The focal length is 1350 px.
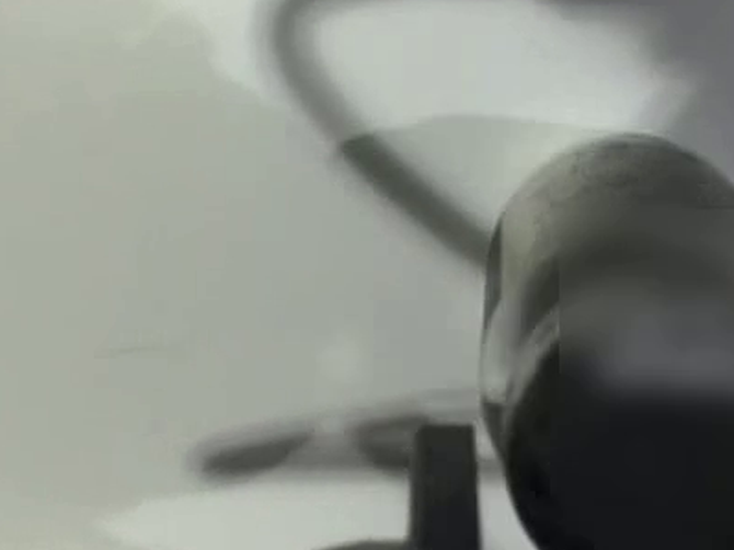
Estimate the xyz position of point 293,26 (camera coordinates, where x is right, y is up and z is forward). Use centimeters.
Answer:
(-1.2, 4.1, 22.8)

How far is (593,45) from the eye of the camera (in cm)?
22.3

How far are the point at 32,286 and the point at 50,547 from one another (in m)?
0.054

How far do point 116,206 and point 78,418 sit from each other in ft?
0.140

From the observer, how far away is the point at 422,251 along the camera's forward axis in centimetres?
23.7

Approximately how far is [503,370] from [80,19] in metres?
0.105

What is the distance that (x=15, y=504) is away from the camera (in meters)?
0.263

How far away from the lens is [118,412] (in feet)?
0.835

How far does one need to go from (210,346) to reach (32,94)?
2.12 inches

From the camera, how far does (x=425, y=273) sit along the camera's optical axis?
23.9 cm

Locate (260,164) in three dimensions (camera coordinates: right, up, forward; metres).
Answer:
(-0.018, 0.019, 0.236)

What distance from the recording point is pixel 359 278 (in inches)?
9.47

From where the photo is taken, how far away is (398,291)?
24.0 cm

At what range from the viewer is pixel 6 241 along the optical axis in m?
0.246

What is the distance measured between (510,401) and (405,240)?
0.080 meters

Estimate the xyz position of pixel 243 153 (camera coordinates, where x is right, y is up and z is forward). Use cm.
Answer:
(-2.1, 2.1, 23.6)

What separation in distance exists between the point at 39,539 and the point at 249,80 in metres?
0.101

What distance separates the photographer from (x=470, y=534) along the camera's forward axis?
13.5 cm
